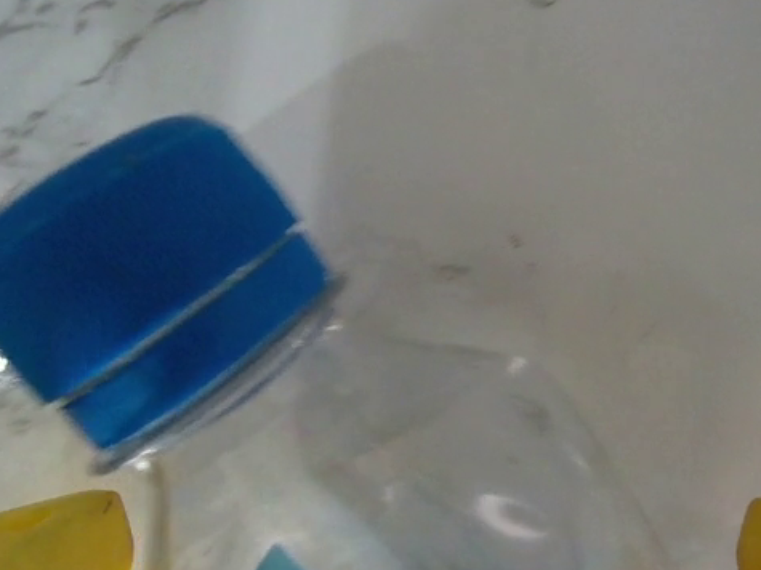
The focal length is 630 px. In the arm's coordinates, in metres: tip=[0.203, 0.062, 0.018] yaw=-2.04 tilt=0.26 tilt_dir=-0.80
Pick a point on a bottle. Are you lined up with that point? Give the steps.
Bottle: at (374, 497)
Spot straight below the gripper: (431, 498)
Offset right in the picture ≈ -0.009 m
Offset up in the picture ≈ 0.001 m
Picture right, in the arm's axes = (cos(yaw), sin(yaw)) = (cos(-2.04), sin(-2.04)) = (-0.452, -0.892)
Picture up, in the arm's axes = (-sin(yaw), cos(yaw)) = (0.892, -0.452)
Move = offset right · picture right + offset up · picture up = -0.009 · (-0.452, -0.892) + 0.001 · (0.892, -0.452) = (0.005, 0.008) m
Goal = tip + move = (0.203, 0.062) + (0.005, 0.008) = (0.208, 0.070) m
Distance to move = √(0.005² + 0.008²) = 0.009 m
Lined up (within 0.02 m)? 0.009 < 0.02, so yes
